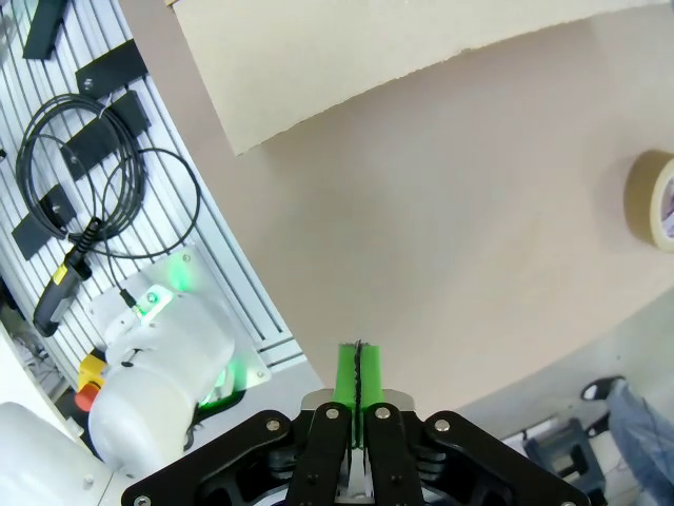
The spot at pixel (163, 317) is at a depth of 17.9 inches.
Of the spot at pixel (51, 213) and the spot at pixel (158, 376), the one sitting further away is the spot at pixel (51, 213).
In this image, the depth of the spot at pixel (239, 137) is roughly 7.6 inches.
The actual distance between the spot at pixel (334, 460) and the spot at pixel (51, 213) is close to 23.5 inches.
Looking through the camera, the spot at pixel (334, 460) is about 3.3 inches away.
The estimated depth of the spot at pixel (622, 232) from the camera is 13.9 inches.
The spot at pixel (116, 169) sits 18.0 inches from the camera.
